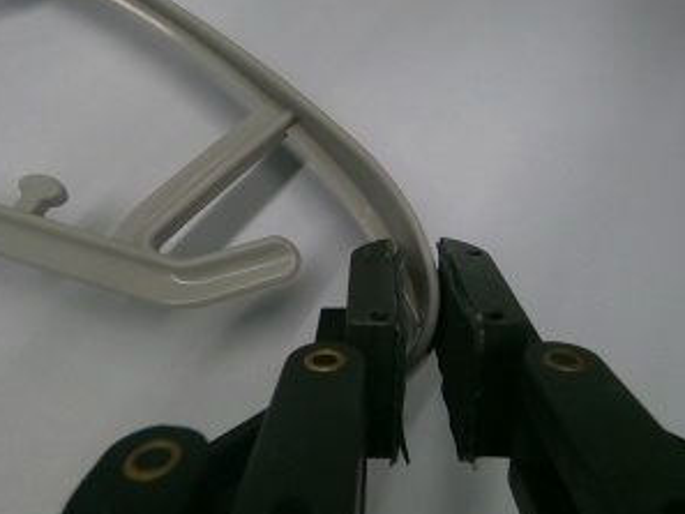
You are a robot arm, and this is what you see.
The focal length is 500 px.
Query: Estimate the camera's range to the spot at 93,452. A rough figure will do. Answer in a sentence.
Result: The spot at 93,452 has a depth from the camera of 11 centimeters.
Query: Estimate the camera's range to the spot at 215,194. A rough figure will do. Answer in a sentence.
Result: The spot at 215,194 has a depth from the camera of 11 centimeters.
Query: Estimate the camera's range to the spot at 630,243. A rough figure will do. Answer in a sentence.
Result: The spot at 630,243 has a depth from the camera of 13 centimeters.
